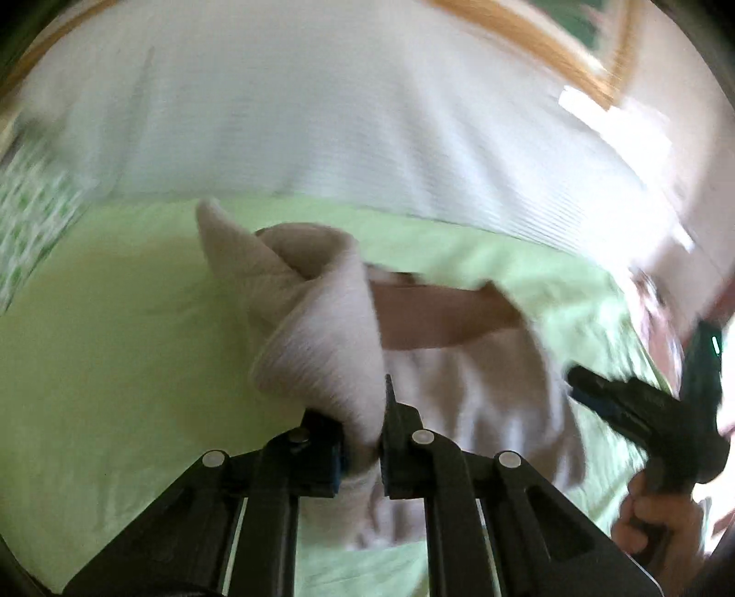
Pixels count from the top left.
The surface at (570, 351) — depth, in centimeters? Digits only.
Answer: 38.3
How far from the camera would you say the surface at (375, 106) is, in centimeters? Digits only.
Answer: 31.0
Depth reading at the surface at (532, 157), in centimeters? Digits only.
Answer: 37.9
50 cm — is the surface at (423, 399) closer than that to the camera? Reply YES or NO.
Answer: YES
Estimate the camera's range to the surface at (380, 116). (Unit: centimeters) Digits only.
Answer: 32.2
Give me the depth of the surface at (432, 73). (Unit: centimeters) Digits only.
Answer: 28.1
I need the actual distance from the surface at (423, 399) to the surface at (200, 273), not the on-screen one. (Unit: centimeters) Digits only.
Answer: 28.3
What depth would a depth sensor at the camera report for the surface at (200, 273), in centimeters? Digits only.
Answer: 30.0
